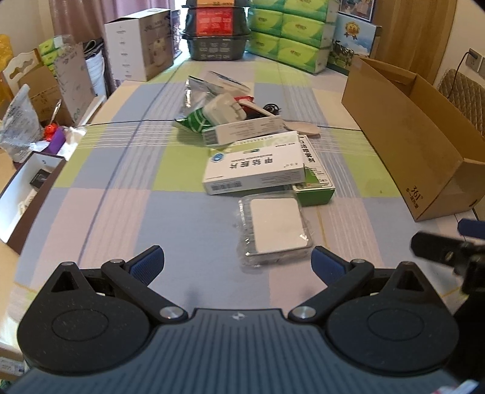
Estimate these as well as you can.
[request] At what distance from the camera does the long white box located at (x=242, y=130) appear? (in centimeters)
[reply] It's roughly 31.8 centimeters from the lens.
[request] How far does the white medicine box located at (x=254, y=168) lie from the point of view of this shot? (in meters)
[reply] That's 0.276 meters.
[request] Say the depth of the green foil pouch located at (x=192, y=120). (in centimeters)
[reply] Roughly 33.8 centimeters from the viewpoint.
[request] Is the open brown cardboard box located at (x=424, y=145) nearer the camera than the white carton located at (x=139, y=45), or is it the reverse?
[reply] That would be the open brown cardboard box.
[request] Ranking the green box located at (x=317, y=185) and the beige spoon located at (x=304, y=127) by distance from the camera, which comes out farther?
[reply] The beige spoon lies farther out.
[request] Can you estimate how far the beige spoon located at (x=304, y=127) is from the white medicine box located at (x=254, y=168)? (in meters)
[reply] Just about 0.180 meters.
